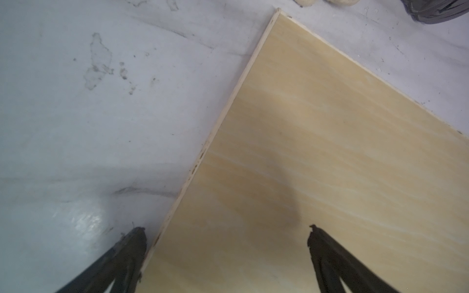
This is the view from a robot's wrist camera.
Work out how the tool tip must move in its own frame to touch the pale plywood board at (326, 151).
It's 0.074 m right, 0.025 m up and 0.050 m forward in the gripper's frame.
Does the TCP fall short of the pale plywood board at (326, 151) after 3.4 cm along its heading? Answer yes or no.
yes
